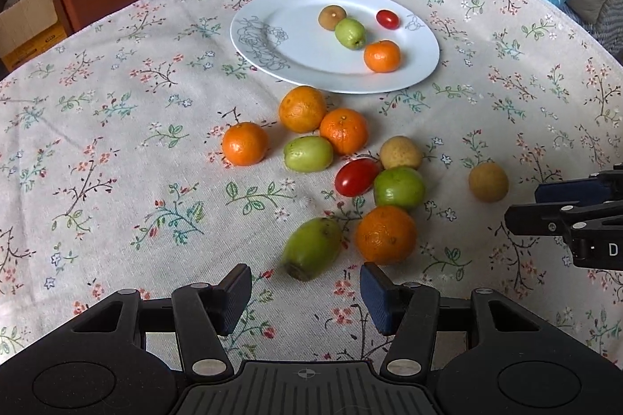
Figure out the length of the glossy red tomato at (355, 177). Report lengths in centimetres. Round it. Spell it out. Three centimetres.
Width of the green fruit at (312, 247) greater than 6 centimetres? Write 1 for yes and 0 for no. 0
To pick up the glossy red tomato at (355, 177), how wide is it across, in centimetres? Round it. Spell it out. Two centimetres.
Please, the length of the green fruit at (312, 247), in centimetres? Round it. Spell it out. Four centimetres.
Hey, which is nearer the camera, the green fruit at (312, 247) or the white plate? The green fruit.
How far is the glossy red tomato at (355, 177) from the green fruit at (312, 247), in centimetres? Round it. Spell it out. Six centimetres.
